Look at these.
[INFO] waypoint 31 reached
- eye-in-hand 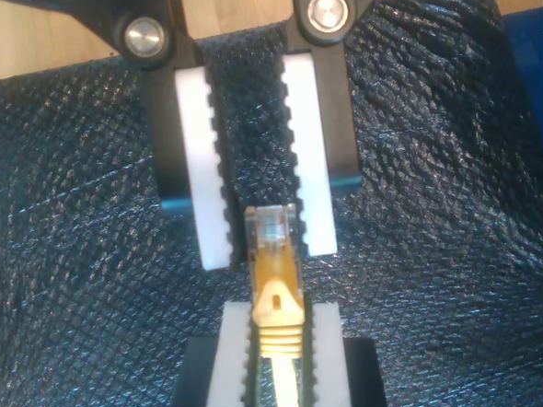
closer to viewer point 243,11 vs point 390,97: Point 390,97.
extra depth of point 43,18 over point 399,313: 6.3 inches.
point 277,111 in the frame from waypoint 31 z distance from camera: 18.6 inches.
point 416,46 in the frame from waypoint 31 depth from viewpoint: 19.3 inches.
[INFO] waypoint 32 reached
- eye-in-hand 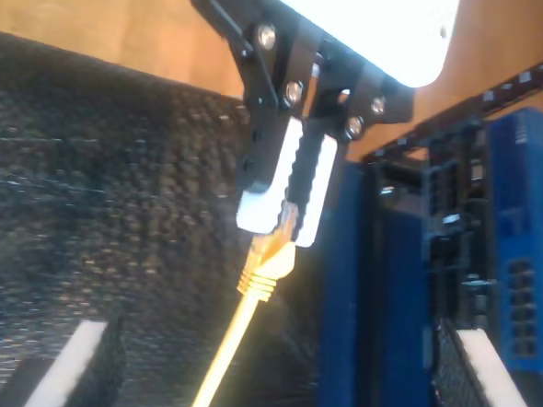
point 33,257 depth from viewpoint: 19.6 inches.
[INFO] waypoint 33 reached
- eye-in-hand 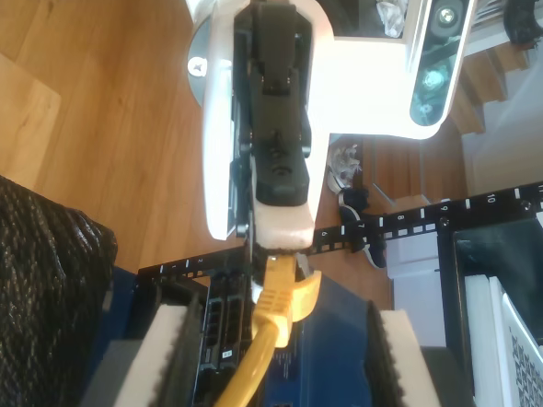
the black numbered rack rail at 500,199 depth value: 19.8 inches.
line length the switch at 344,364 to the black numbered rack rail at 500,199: 10.2 inches.
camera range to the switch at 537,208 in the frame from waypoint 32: 19.5 inches.
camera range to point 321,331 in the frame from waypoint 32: 24.8 inches.
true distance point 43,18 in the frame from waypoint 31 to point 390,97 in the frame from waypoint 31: 15.2 inches.
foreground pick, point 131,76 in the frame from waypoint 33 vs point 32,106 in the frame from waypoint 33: Point 32,106 in the frame from waypoint 33.
